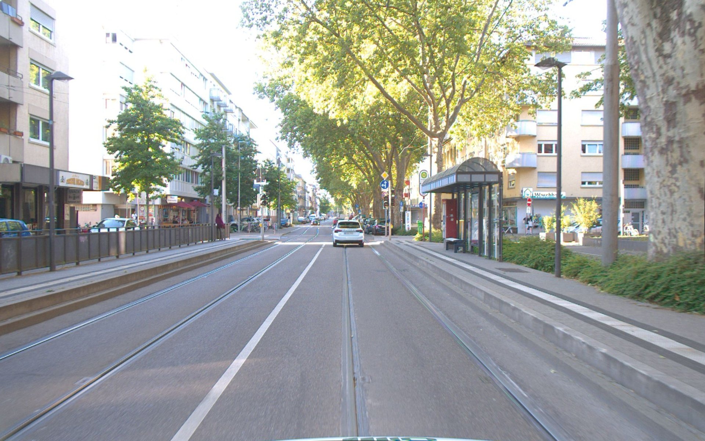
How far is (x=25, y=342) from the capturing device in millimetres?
7531

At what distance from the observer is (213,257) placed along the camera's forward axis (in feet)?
69.4

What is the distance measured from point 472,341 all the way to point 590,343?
73.1 inches

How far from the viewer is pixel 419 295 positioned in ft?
40.3

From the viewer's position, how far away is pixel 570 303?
8.37 m

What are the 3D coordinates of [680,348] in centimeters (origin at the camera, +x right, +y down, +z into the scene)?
(301, 117, 554)

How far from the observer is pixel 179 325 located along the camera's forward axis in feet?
28.5

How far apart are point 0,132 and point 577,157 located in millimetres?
45540

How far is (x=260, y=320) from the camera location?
8849mm

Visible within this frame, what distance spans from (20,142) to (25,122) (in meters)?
1.45

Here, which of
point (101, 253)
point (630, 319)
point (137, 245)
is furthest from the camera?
point (137, 245)

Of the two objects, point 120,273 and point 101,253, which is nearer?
point 120,273

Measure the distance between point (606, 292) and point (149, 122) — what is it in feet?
101

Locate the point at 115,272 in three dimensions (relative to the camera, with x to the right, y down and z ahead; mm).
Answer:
(-5432, 1183, 13261)

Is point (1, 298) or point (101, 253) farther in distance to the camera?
point (101, 253)

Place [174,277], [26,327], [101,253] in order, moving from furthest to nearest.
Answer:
[101,253]
[174,277]
[26,327]

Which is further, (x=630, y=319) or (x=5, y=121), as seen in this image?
(x=5, y=121)

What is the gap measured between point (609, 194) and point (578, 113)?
46145mm

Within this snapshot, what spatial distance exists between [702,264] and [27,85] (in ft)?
103

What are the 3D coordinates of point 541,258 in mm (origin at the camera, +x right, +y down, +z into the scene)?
(5098, 1109, 16467)

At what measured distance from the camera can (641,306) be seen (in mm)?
8195

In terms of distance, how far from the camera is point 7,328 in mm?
7842

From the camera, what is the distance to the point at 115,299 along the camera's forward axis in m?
11.2
